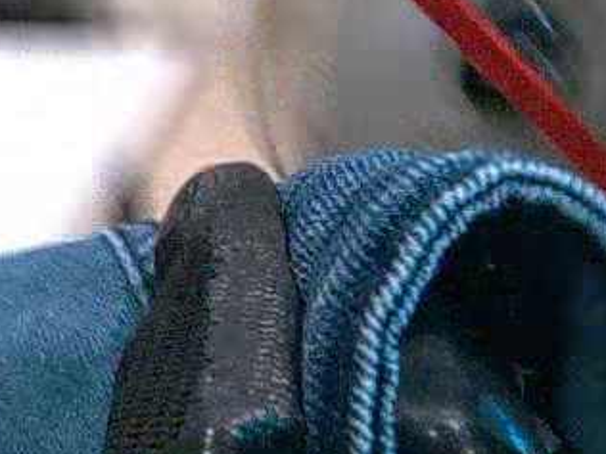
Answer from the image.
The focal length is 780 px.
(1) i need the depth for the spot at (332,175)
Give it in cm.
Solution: 7.9 cm
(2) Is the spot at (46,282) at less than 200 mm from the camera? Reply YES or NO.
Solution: YES
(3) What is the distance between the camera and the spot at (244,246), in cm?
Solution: 7.2 cm
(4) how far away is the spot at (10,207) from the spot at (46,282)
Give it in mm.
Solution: 424 mm
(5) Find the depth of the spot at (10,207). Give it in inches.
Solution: 19.7 in
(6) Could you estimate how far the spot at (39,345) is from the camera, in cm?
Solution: 9.9 cm
